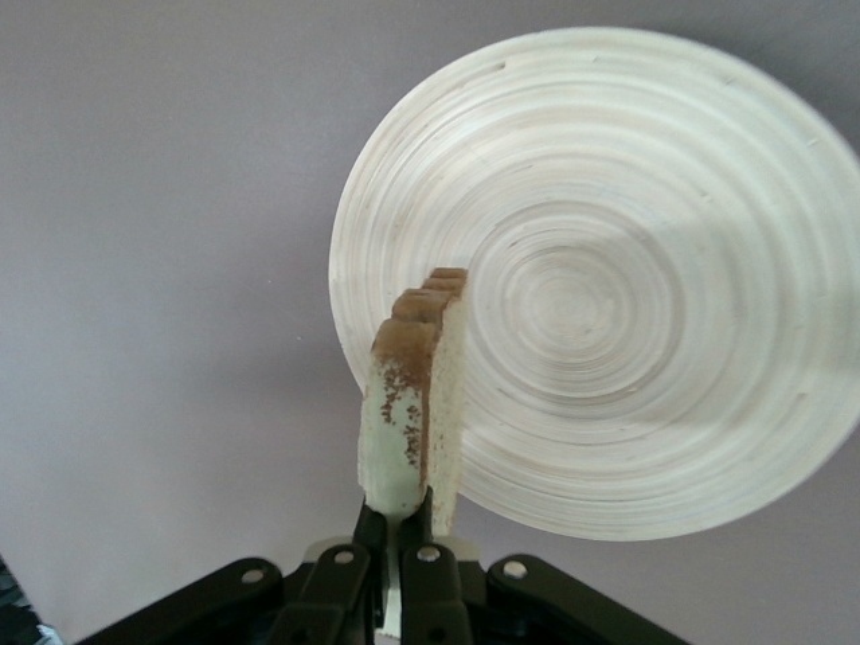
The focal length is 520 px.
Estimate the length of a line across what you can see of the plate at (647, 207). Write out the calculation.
Real size ≈ 29.6 cm
Opposite edges: (594, 28), (594, 538)
Size in the image = 538 - 28 = 510 px
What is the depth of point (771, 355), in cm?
26.9
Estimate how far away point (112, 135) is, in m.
0.426
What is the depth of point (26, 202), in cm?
49.4
